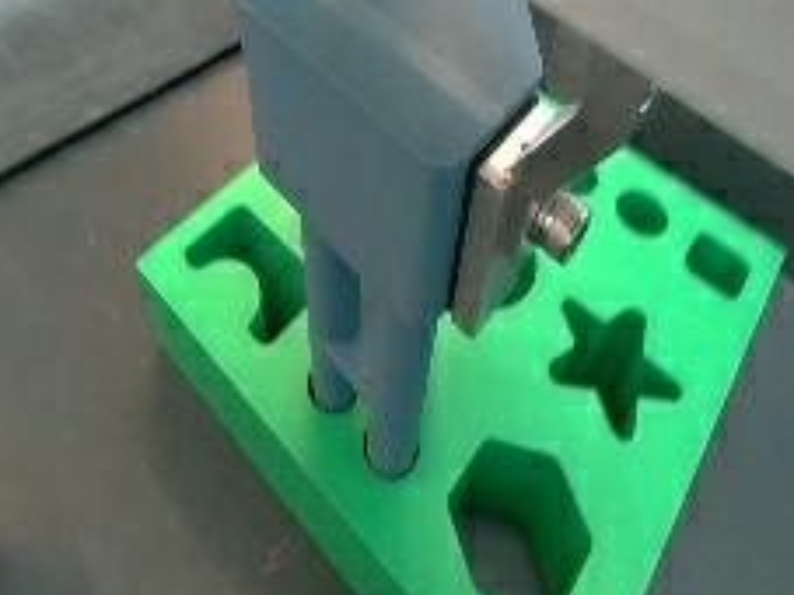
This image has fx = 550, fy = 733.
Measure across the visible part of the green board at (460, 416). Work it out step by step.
True span ~ 24.1 cm
Edges: (314, 534), (718, 211)
Span in pixels = sqrt((718 - 314)**2 + (534 - 211)**2) = 517 px
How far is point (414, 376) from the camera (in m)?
0.18
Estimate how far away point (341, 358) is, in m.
0.20
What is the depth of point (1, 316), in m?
0.30
